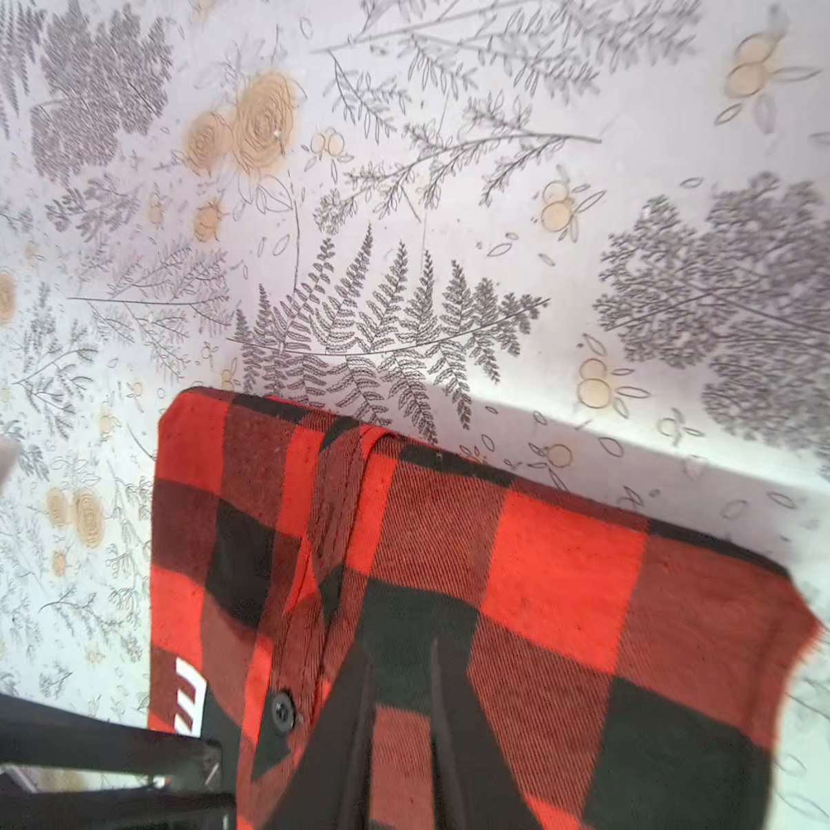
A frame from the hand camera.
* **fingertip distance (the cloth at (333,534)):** 83 mm
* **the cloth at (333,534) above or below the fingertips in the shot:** above
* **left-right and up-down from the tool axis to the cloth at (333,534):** 24 mm left; 30 mm down
